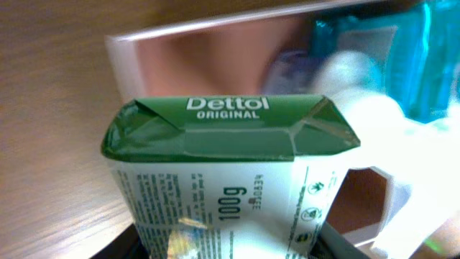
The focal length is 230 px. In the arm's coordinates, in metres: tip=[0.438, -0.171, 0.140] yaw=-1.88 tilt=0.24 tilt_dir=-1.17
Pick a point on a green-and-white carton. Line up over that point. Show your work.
Green-and-white carton: at (228, 165)
Where the gripper would land: (202, 120)
Error right in the picture ≈ -0.007 m (as if seen from straight overhead; perspective puts the point's pixel right of the landing spot)
Error up in the picture ≈ 0.038 m (as if seen from straight overhead; perspective puts the point's pixel below the landing spot)
Picture right, in the arm's axes = (cos(yaw), sin(yaw)) = (cos(-1.88), sin(-1.88)) = (-0.304, -0.953)
Picture up, in the arm's axes = (-sin(yaw), cos(yaw)) = (0.953, -0.304)
Move = error right × picture right + error up × picture up = -0.007 × (-0.304, -0.953) + 0.038 × (0.953, -0.304) = (0.038, -0.005) m
Target = tip + move = (0.438, -0.171) + (0.038, -0.005) = (0.476, -0.176) m
Length of the move = √(0.038² + (-0.005)²) = 0.038 m
Lined up before the move (within 0.02 m)? 0.038 ≥ 0.02, so no
